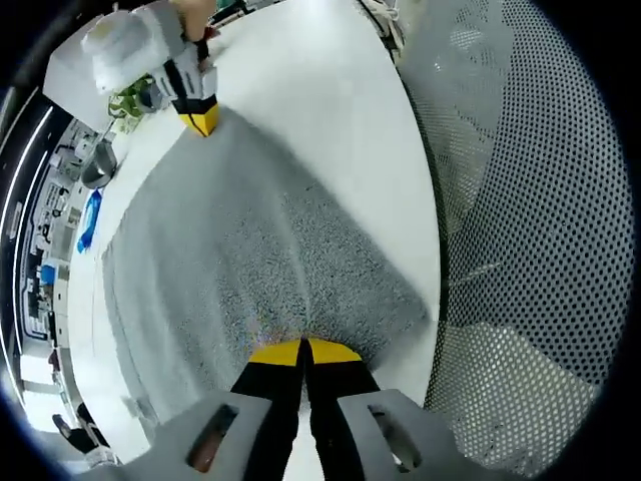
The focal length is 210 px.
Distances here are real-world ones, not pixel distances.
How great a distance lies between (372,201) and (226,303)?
0.121m

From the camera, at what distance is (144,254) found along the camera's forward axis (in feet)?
0.599

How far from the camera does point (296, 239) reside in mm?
133

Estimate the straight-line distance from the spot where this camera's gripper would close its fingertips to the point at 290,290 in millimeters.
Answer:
25

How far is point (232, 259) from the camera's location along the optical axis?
14.3 cm

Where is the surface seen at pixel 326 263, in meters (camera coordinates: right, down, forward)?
(0.007, 0.011, 0.125)

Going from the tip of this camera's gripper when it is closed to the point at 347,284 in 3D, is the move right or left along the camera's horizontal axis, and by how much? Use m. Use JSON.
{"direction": "right", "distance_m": 0.021}

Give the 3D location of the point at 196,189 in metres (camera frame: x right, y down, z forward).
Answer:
(-0.116, -0.053, 0.183)

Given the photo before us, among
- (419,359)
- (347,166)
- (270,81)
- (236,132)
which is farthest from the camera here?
(270,81)

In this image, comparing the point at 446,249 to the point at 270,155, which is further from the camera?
the point at 270,155

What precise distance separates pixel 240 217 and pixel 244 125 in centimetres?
12.0

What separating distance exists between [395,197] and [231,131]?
0.182 meters

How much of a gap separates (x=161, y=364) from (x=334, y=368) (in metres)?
0.174

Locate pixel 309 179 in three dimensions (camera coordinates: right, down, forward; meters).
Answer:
(-0.003, -0.047, 0.150)

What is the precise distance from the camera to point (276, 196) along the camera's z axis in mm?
147

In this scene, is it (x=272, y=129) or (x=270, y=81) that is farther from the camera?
(x=270, y=81)

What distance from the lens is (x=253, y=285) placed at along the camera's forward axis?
0.134 metres

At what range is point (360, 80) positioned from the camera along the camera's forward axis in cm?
17.6

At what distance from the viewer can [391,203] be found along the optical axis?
13.1 cm

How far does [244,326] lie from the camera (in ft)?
0.417

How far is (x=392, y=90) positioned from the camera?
0.526 feet

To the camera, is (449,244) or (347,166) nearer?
(449,244)

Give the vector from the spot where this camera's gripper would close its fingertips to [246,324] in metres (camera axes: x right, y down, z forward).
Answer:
(-0.041, 0.002, 0.003)

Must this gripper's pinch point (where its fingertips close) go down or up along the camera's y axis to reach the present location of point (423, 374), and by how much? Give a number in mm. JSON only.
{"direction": "down", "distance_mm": 28}

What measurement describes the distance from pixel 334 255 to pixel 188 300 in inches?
4.78

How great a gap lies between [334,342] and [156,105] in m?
0.591

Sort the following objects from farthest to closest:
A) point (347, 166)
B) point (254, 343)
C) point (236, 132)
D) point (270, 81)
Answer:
point (270, 81)
point (236, 132)
point (347, 166)
point (254, 343)
